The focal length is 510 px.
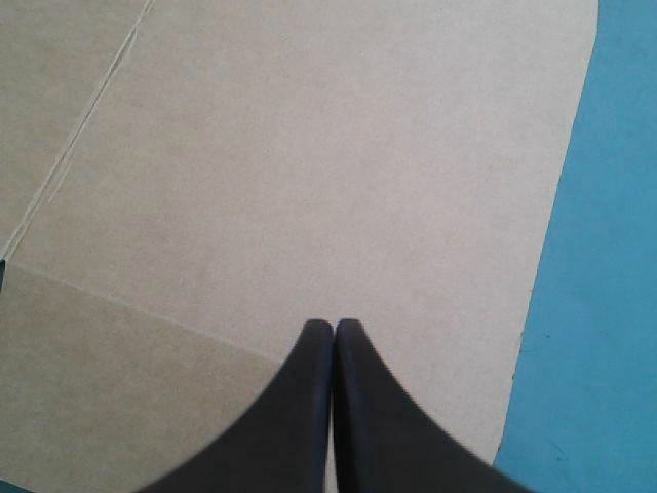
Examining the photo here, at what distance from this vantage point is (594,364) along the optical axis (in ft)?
0.95

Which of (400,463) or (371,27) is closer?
(400,463)

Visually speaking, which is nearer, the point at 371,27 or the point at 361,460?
the point at 361,460

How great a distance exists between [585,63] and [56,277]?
1.153 feet

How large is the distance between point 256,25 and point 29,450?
10.67 inches

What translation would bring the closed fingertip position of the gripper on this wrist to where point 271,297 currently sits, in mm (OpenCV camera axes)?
(-32, 10, 161)

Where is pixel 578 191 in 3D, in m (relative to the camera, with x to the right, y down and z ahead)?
(0.155, -0.019, 0.316)

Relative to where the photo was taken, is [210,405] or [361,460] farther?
[210,405]

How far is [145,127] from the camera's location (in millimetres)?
303

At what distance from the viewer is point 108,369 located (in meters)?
0.27

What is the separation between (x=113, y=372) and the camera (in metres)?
0.27

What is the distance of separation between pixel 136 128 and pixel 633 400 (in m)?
0.32

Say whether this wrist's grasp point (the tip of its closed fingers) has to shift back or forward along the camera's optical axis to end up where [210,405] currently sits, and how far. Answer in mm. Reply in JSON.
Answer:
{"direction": "forward", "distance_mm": 144}

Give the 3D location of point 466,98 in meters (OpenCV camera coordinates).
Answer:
(0.089, -0.080, 0.327)

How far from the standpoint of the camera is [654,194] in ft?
1.05

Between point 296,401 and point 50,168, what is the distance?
264mm

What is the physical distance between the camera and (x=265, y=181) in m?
0.30

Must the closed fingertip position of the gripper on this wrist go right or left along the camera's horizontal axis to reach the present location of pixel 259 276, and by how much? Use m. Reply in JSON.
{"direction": "left", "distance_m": 0.040}

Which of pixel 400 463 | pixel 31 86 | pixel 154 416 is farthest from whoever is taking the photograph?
pixel 31 86

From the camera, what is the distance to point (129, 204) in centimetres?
29.0

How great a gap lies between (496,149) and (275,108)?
0.460 feet

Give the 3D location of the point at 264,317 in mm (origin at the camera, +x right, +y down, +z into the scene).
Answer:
(-35, 53, 280)

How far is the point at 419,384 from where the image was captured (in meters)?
0.28

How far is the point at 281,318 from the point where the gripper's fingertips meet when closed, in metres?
0.16

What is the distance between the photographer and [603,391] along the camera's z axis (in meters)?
0.29

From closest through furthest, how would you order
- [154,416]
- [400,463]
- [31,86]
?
[400,463]
[154,416]
[31,86]

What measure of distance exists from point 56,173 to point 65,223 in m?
0.03
